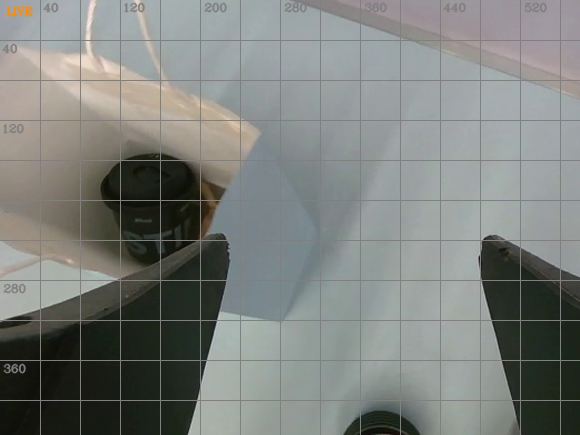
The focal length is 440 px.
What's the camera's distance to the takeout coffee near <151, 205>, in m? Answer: About 0.420 m
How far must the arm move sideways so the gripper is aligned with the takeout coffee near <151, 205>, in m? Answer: 0.198 m left
